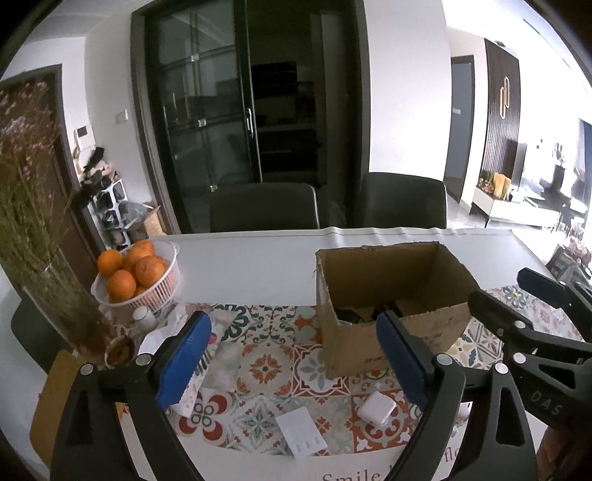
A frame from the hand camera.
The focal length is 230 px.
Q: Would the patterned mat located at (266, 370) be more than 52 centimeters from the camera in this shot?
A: no
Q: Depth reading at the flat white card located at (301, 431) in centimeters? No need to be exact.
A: Maybe 24 centimeters.
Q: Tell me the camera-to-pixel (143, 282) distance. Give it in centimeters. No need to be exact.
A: About 41 centimeters.
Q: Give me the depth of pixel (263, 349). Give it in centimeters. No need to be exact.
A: About 38 centimeters.
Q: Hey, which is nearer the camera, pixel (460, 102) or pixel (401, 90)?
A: It's pixel (401, 90).
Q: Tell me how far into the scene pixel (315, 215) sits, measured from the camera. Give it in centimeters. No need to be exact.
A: The camera is 71 centimeters from pixel (315, 215).
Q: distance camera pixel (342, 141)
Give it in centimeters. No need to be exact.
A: 147 centimeters.
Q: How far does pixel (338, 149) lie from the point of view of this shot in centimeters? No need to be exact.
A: 151 centimeters from the camera.
